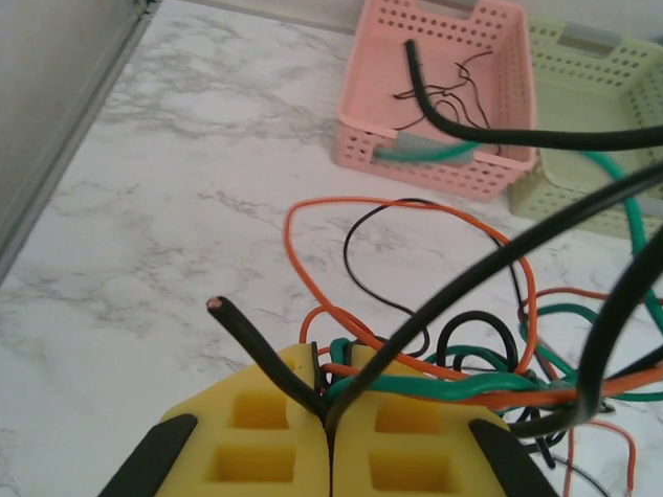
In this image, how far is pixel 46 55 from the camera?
0.455 m

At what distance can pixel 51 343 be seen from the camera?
347 millimetres

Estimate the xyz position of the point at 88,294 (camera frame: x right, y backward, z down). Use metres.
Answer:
(-0.223, -0.371, 0.042)

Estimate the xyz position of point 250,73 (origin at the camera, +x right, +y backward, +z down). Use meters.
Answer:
(-0.106, -0.536, -0.231)

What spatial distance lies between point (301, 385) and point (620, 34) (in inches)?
27.91

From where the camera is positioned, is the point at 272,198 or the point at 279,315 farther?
the point at 272,198

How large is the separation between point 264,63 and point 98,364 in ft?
1.376

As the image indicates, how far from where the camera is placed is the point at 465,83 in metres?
0.573

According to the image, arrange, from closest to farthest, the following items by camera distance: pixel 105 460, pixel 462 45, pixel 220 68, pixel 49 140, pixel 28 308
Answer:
pixel 105 460, pixel 28 308, pixel 49 140, pixel 220 68, pixel 462 45

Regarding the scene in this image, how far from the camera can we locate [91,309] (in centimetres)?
36.5

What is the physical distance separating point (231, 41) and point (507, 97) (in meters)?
0.377

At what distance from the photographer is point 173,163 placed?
0.452m

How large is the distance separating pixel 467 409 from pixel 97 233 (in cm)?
42.1

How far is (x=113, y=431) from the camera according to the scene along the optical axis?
0.323 metres

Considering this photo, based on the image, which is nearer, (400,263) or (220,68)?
(400,263)

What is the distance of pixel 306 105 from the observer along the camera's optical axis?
52.2 cm

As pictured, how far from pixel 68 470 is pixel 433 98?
21.98 inches

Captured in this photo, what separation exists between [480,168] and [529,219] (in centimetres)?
10.7

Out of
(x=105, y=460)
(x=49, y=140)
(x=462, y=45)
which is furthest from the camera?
(x=462, y=45)

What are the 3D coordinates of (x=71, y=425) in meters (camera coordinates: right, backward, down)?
(-0.207, -0.321, 0.141)

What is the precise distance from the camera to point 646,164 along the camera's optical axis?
1.750ft

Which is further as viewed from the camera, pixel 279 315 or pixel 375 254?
pixel 375 254

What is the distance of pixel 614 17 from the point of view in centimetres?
56.8
